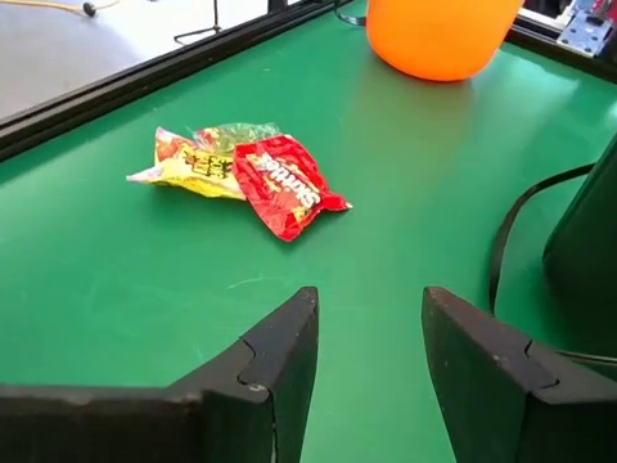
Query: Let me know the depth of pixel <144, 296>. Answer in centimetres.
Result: 24.1 centimeters.
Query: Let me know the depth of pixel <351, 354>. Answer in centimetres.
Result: 23.2 centimeters.
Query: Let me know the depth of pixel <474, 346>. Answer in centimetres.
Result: 7.0 centimeters.
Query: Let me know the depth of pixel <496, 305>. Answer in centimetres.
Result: 26.7 centimeters.
